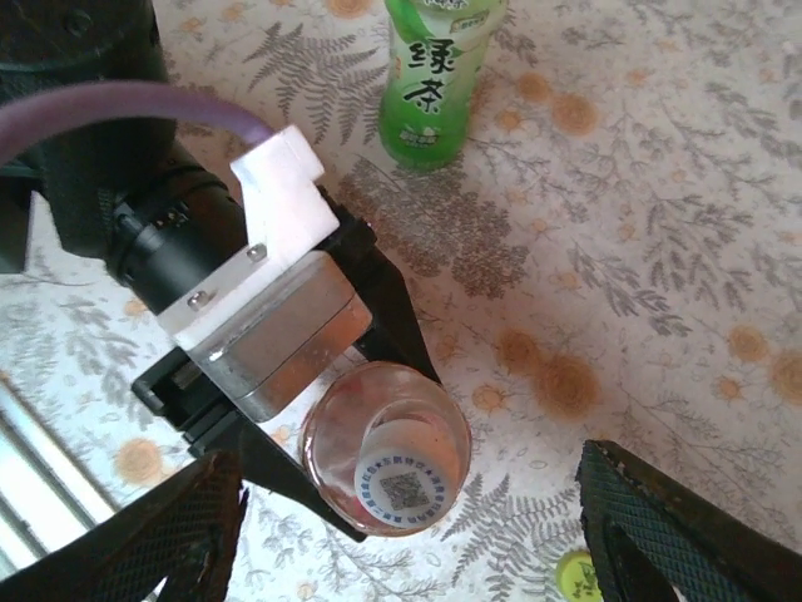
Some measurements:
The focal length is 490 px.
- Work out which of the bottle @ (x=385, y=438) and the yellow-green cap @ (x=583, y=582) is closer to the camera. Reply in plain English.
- Comparing the bottle @ (x=385, y=438) and the yellow-green cap @ (x=583, y=582), the smaller distance from the camera belongs to the bottle.
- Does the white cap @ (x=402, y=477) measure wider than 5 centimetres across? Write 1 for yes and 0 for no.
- 0
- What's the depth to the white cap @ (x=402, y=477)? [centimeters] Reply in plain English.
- Seen from the camera, the white cap @ (x=402, y=477) lies at a depth of 13.5 centimetres.
